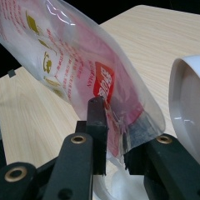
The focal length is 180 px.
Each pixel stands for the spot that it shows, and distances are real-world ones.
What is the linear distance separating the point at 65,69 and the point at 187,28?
1.516ft

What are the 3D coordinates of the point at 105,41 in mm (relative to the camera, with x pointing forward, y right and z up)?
(89, 3, 29)

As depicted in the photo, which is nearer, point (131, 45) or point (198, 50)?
point (198, 50)

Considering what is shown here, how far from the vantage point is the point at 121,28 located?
0.578 metres

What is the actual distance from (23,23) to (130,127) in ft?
0.332

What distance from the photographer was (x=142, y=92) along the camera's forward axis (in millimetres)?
82

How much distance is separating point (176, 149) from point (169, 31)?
0.494 meters

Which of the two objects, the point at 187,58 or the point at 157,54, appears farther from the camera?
the point at 157,54

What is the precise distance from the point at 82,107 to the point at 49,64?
40mm

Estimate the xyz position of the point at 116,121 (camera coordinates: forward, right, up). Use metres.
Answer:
(0.090, 0.008, -0.010)

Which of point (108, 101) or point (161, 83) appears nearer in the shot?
point (108, 101)

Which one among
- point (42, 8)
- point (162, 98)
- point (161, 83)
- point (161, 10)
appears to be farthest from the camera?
point (161, 10)

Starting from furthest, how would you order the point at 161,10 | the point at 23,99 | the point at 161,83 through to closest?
the point at 161,10, the point at 23,99, the point at 161,83

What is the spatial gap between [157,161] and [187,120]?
103mm

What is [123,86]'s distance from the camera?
0.287ft

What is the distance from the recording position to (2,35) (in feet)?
0.504

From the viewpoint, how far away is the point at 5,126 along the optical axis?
0.396 metres

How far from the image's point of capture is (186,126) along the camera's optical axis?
0.156 meters

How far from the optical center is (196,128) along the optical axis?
14.3 centimetres

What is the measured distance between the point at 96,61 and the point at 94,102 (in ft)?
0.073

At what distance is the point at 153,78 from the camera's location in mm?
376

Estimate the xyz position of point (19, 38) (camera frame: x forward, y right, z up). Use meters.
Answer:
(0.138, -0.062, 0.048)

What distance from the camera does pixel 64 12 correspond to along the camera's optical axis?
0.310ft
